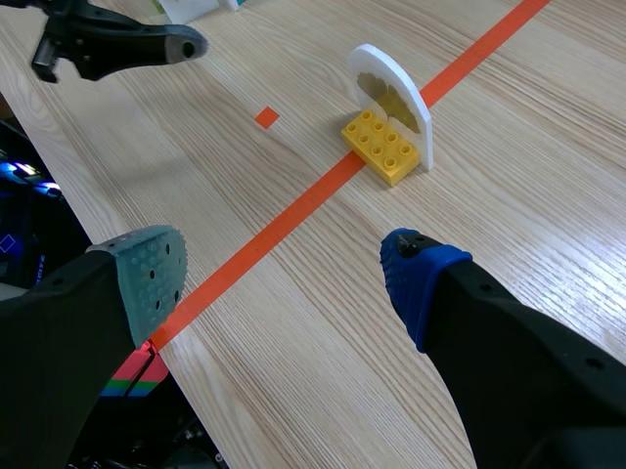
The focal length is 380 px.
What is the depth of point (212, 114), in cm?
39.8
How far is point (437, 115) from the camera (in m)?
0.339
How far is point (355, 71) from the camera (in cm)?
29.8
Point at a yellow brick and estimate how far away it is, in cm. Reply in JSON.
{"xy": [387, 153], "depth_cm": 31.1}
